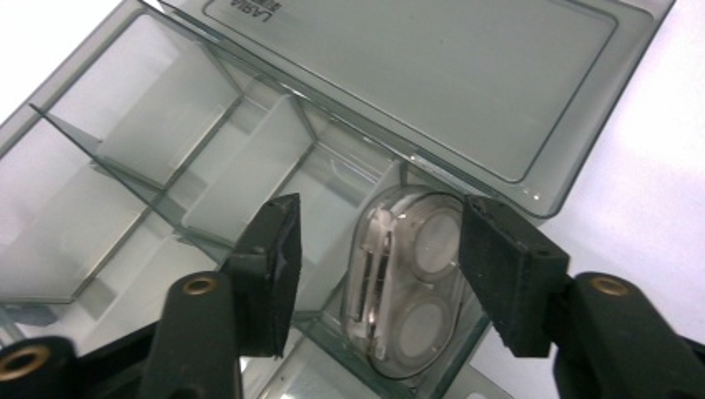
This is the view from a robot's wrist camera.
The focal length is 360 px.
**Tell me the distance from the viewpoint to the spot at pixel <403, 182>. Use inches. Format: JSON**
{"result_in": 4.6}

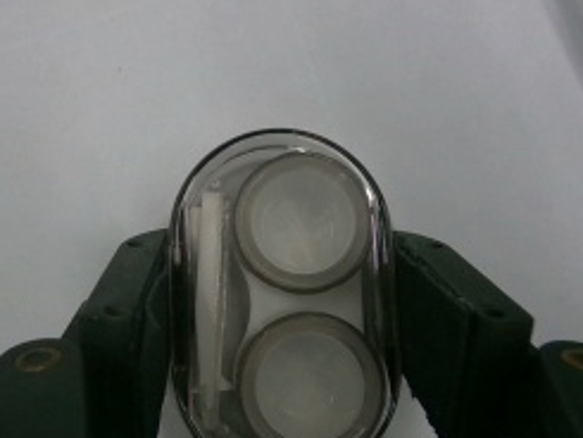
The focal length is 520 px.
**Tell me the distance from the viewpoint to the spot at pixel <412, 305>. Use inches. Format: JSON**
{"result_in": 3.3}

